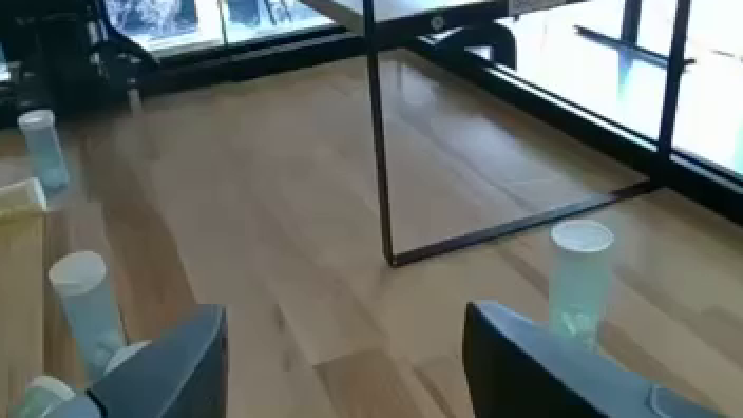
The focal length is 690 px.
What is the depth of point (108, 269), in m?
0.445
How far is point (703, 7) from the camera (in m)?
3.549
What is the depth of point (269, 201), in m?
0.502
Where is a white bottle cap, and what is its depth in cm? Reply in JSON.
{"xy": [79, 271], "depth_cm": 33.2}
